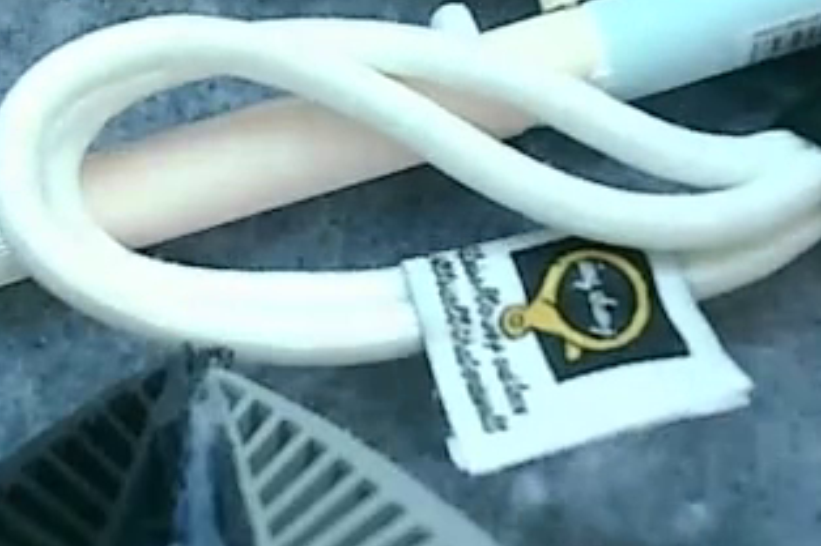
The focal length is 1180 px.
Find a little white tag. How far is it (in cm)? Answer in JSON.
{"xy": [563, 340], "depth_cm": 12.0}
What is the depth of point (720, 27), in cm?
12.8
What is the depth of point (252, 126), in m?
0.130
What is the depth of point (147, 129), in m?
0.137
